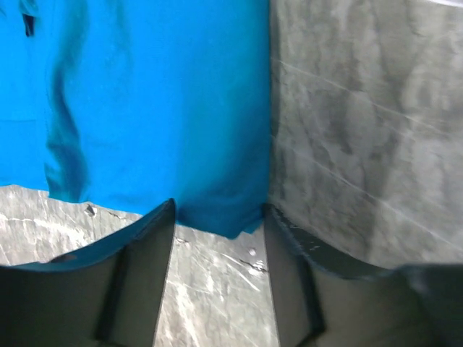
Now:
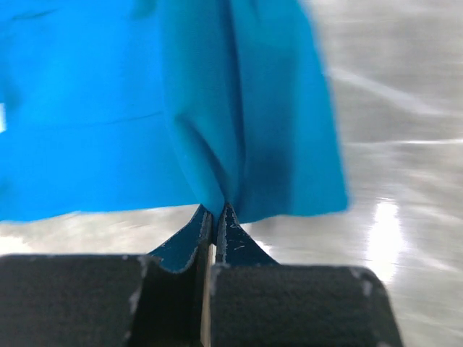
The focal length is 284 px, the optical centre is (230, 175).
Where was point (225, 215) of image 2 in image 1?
on the gripper
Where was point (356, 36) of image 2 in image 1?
out of view
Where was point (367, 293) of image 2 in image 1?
on the gripper
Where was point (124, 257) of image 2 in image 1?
on the gripper
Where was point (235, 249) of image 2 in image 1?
on the gripper
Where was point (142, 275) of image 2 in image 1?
on the gripper
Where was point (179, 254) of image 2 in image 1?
on the gripper
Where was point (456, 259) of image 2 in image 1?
out of view
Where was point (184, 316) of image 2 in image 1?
on the gripper
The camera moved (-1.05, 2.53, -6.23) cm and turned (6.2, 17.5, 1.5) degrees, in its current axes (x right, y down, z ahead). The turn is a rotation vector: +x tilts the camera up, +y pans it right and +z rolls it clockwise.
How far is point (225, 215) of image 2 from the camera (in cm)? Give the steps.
In image 1: it moves with the camera, so can't triangulate
Depth ≈ 12.0 cm
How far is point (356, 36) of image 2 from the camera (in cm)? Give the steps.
In image 1: out of view, so can't triangulate
Depth ≈ 18.1 cm
